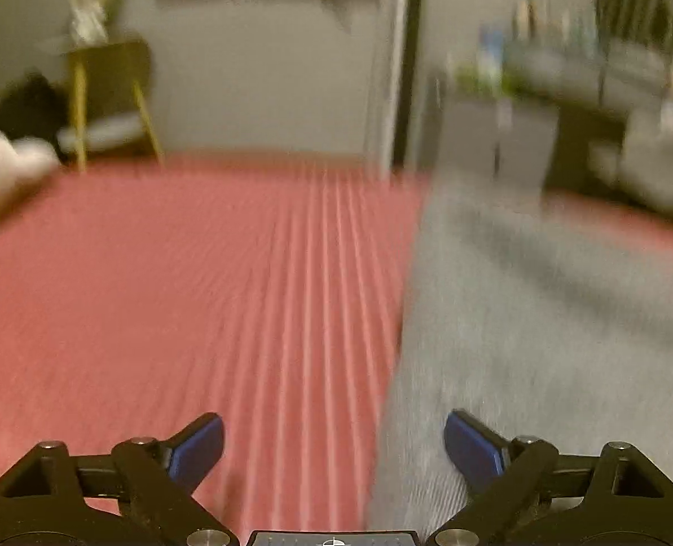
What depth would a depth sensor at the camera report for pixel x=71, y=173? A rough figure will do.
48cm
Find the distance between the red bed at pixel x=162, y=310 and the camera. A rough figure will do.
28cm
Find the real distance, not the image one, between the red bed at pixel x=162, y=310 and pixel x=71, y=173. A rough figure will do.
35cm
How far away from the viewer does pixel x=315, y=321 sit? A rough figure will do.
28cm
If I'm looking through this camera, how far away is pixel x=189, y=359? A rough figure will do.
24cm
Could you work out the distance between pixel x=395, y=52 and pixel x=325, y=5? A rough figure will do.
41cm
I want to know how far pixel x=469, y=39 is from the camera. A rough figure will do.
141cm
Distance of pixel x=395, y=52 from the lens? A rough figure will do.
133cm
